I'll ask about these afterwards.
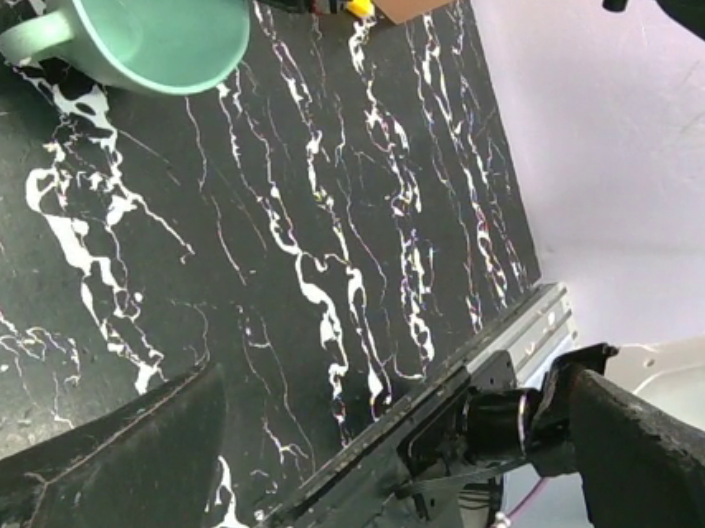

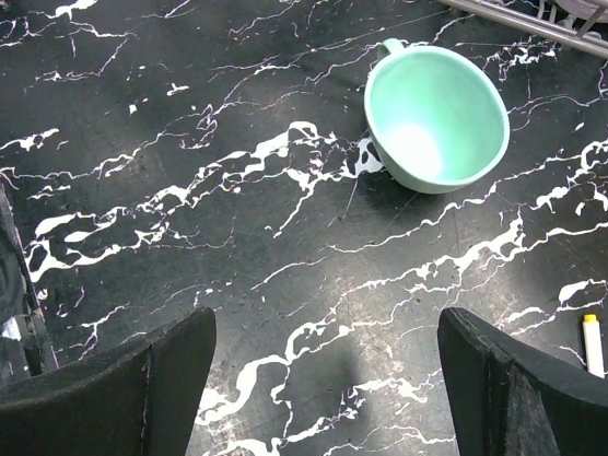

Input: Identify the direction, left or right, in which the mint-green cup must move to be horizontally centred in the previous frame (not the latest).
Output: right
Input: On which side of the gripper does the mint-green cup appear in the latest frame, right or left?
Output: right
